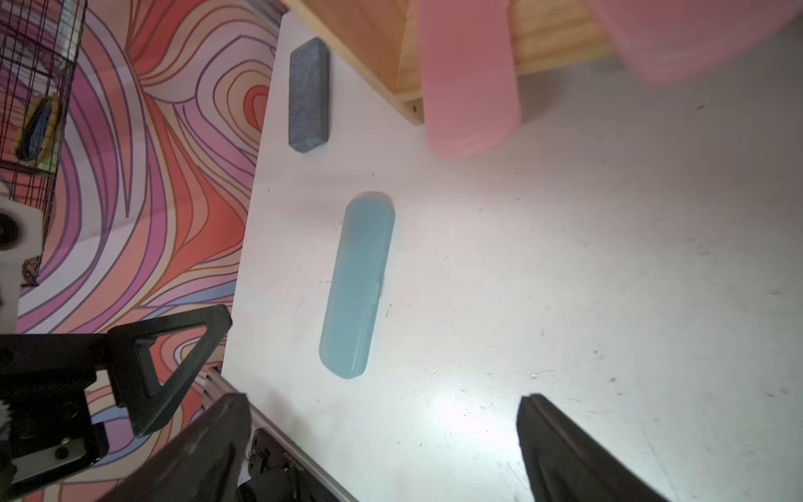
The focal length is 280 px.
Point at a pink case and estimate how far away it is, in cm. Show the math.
Pixel: (472, 108)
Opposite edges: (421, 81), (514, 71)
Apparent size = sqrt((514 - 421)^2 + (81 - 71)^2) = 94 px
Real size: about 7.9 cm
Depth = focal length * real size / apparent size = 280 * 7.9 / 94 = 23.5 cm
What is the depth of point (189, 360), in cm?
17.7
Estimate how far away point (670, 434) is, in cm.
19.8
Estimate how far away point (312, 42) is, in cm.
45.6
